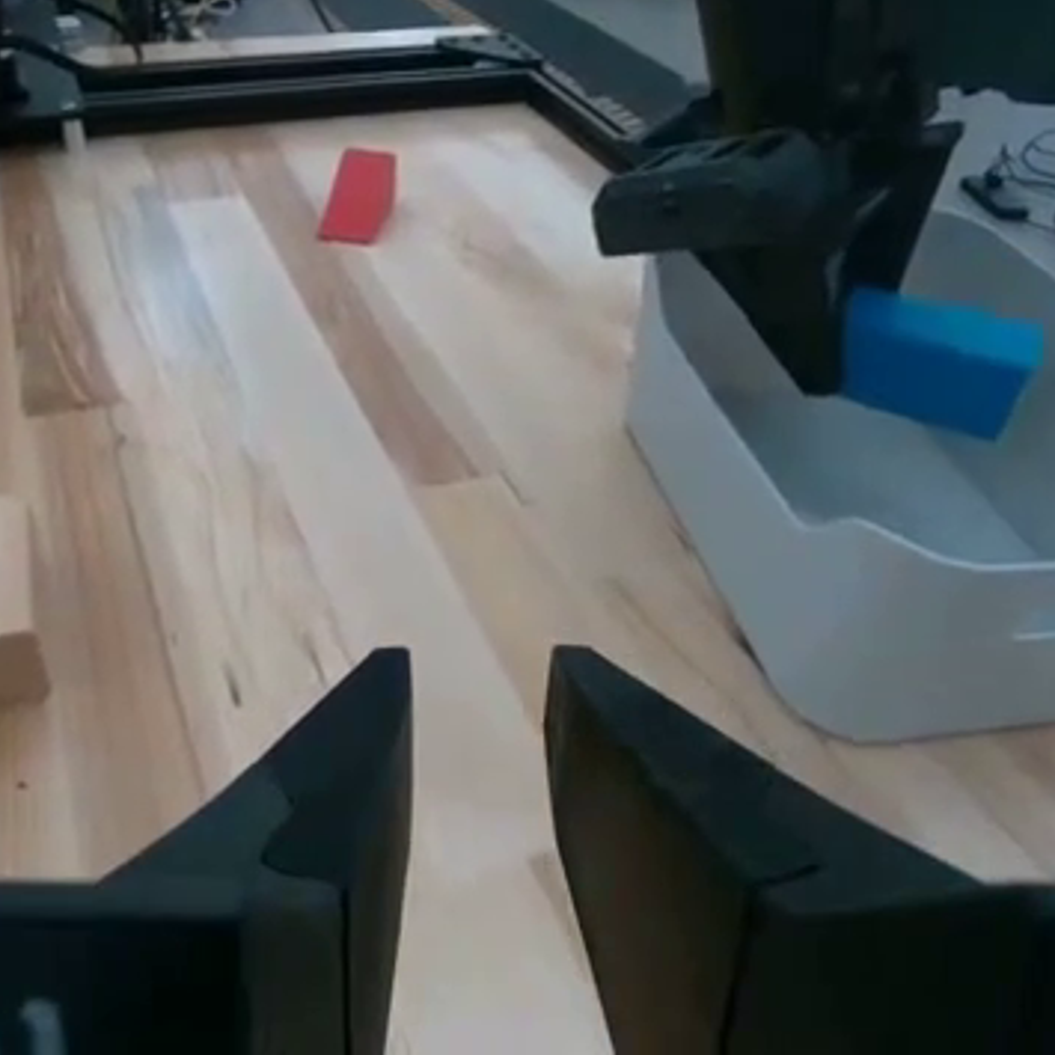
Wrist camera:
1. The blue block at x=943, y=361 lands on which side, right or left, if the image is flipped top-to-bottom?
Right.
2. If the camera turned toward the blue block at x=943, y=361 and badly overshot, from which edge of the view would the blue block at x=943, y=361 leave, right or left?
Left.
